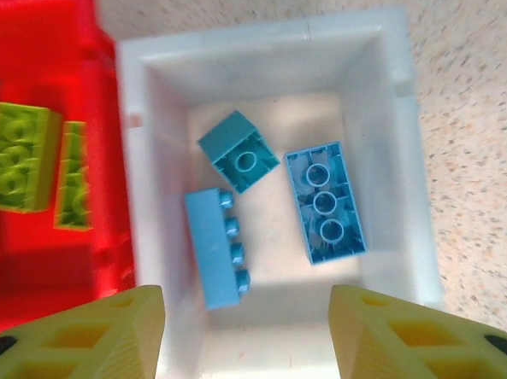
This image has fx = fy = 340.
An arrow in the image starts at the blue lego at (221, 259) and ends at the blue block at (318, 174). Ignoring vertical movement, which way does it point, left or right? right
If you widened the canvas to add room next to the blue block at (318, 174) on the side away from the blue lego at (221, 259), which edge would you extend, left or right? right
